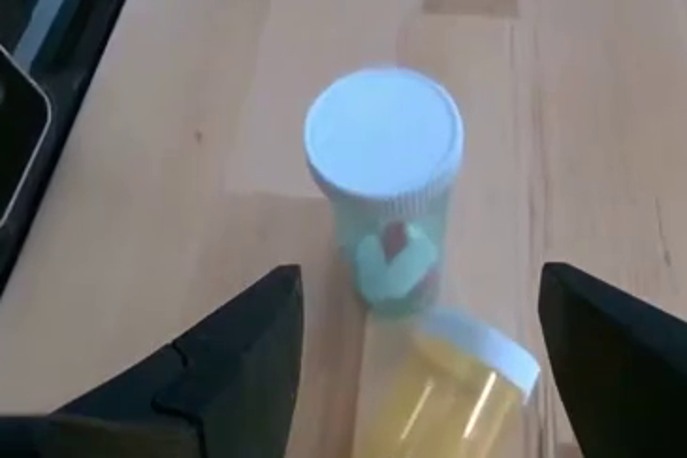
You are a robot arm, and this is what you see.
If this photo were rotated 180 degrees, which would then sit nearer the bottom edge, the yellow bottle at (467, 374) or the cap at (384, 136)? the cap
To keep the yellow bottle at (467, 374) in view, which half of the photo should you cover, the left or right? left
